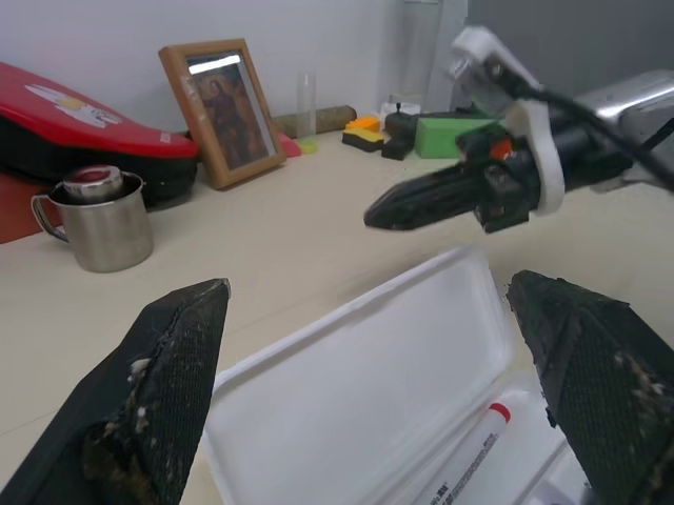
Which has the larger distance to the camera, point (47,265) or point (529,182)? Answer: point (47,265)
How far away does point (301,309) sit from the point where this was shot (cm)? No need to be exact. Leave out the unit. Answer: 35
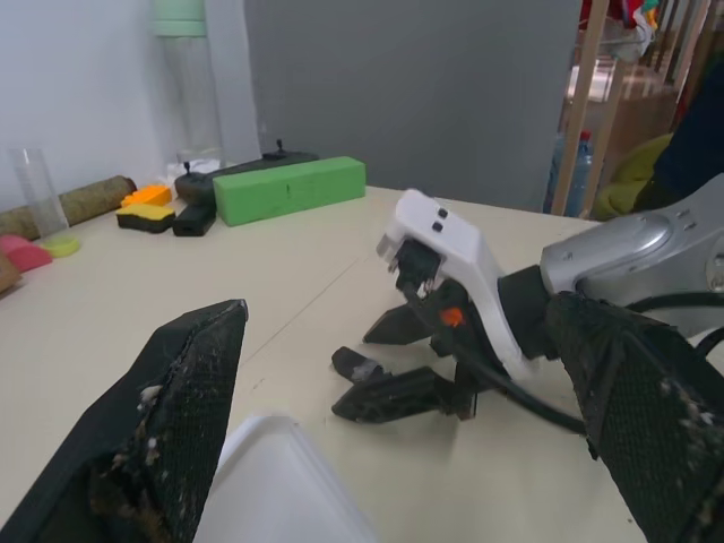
Which has the larger distance to the camera, point (609,286) or point (333,424)? Answer: point (333,424)
How far away does point (404,286) sit from the point where this was shot (cm)? No need to be exact. Leave out the unit. Answer: 21
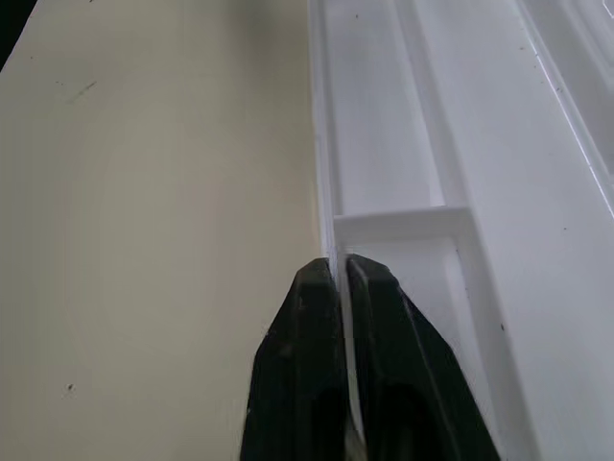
Which has the larger distance to the camera, point (381,253) or point (353,279)? Answer: point (381,253)
How far away does point (422,194) sit from the point where this was shot (cm)? No need to be exact. Leave out the unit. Answer: 11
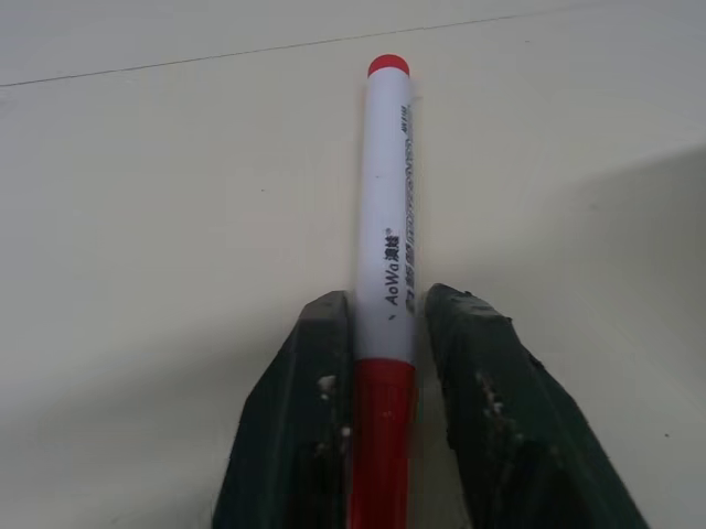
Which has the larger distance to the camera, point (500,363) or point (402,34)? Answer: point (402,34)
How far away does point (320,337) sit from the point where this was shot (cm)? No need to be exact. Leave out the unit. Answer: 8
